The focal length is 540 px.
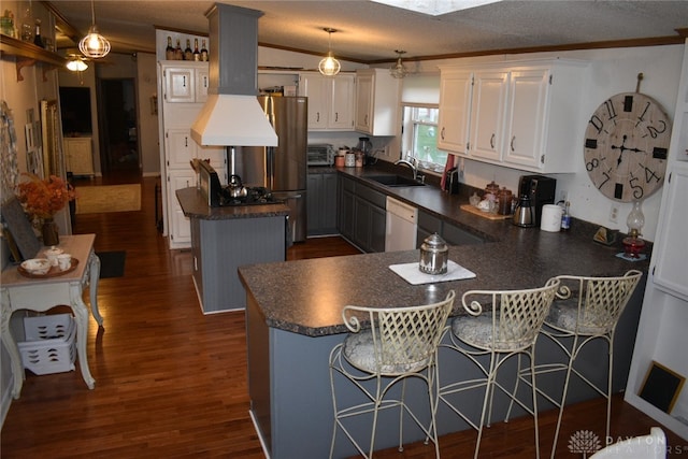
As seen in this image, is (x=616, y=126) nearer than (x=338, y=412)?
No

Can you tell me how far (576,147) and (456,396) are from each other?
2.14 metres

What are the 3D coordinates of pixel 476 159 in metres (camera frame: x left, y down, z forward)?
(-1.14, -0.60, 4.67)

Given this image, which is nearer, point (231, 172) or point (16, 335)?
point (16, 335)

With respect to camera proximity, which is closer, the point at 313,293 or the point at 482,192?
the point at 313,293

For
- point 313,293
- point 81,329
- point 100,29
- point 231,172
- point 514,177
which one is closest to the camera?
point 313,293

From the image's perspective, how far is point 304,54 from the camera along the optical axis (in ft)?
23.7

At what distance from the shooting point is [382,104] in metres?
6.62

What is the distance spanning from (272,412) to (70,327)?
1992mm

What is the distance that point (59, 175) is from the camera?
5.89m

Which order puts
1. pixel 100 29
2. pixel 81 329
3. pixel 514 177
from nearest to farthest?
pixel 81 329 → pixel 514 177 → pixel 100 29

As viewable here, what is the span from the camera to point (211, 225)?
176 inches

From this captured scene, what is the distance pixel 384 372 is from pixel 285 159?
449cm

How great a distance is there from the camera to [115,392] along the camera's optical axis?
3.40 metres

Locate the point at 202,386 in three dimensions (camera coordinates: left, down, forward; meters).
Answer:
(0.91, 1.01, 3.51)

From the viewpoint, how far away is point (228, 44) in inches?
178

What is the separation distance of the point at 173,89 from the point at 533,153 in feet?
13.6

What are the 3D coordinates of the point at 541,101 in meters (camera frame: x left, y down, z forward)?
(-1.41, -0.92, 3.89)

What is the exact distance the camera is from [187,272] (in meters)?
5.72

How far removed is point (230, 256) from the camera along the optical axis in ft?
15.1

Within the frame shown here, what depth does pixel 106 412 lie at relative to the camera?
320 cm

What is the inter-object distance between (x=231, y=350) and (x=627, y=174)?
3018 millimetres

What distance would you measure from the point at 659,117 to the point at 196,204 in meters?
3.54
